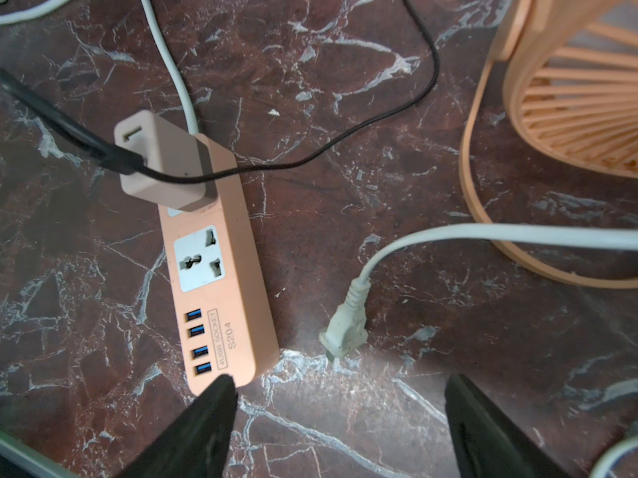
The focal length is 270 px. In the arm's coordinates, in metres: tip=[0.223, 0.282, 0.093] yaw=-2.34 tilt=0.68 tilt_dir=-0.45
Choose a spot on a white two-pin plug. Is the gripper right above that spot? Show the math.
White two-pin plug: pixel (346, 327)
Spot straight below the gripper: (372, 343)
Offset right in the image ≈ -0.010 m
Offset up in the image ≈ 0.014 m
Image right, in the arm's axes = (cos(yaw), sin(yaw)) = (cos(-2.34), sin(-2.34)) = (-0.696, -0.718)
Image up, in the arm's axes = (-sin(yaw), cos(yaw)) = (0.718, -0.696)
Move = offset right × image right + offset up × image up = -0.010 × (-0.696, -0.718) + 0.014 × (0.718, -0.696) = (0.017, -0.003) m
Goal = tip + move = (0.223, 0.282) + (0.017, -0.003) = (0.240, 0.279) m
Distance to move = √(0.017² + (-0.003)²) = 0.017 m
Lined up (within 0.02 m)? 0.017 < 0.02, so yes
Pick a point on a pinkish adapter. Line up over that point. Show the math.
Pinkish adapter: pixel (162, 161)
Spot straight below the gripper: (372, 343)
Offset right in the image ≈ -0.097 m
Offset up in the image ≈ 0.091 m
Image right, in the arm's axes = (cos(yaw), sin(yaw)) = (cos(-2.34), sin(-2.34)) = (-0.696, -0.718)
Image up, in the arm's axes = (-sin(yaw), cos(yaw)) = (0.718, -0.696)
Move = offset right × image right + offset up × image up = -0.097 × (-0.696, -0.718) + 0.091 × (0.718, -0.696) = (0.133, 0.006) m
Goal = tip + move = (0.223, 0.282) + (0.133, 0.006) = (0.356, 0.288) m
Distance to move = √(0.133² + 0.006²) = 0.133 m
Lined up before moving (within 0.02 m)? 0.133 ≥ 0.02, so no
